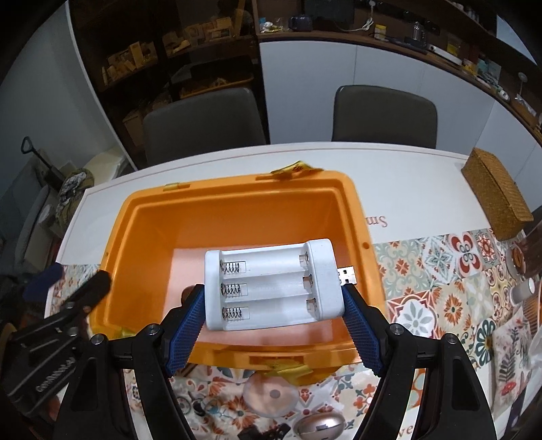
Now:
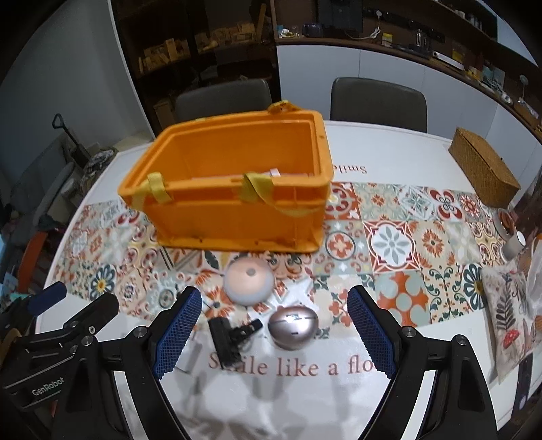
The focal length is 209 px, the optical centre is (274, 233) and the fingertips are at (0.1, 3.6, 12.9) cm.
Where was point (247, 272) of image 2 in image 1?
[271, 395]
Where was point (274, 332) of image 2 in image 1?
[304, 438]
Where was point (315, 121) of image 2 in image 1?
[344, 188]
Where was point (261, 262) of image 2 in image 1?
[284, 382]
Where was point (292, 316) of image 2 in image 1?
[321, 426]
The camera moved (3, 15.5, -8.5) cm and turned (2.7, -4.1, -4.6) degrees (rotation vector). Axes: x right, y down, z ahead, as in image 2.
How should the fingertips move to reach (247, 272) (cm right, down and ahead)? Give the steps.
Match in image 1: (271, 395)
Lens distortion: too large to triangulate
Depth ≈ 27.6 cm
Right of the camera ≈ -3.5 cm
Down from the camera ≈ 5.3 cm
From the fingertips = (right, down, depth) - fingertips = (-3.5, 5.3, 27.6) - (0.1, 3.6, 12.9) = (-3.6, 1.7, 14.7) cm
Between the fingers? no
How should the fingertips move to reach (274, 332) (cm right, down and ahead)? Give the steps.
Match in image 1: (304, 438)
Lens distortion: too large to triangulate
Depth ≈ 23.7 cm
Right of the camera ≈ 0.0 cm
Down from the camera ≈ 12.2 cm
From the fingertips = (right, down, depth) - fingertips = (0.0, 12.2, 23.7) - (0.1, 3.6, 12.9) = (-0.1, 8.6, 10.8) cm
Between the fingers? no
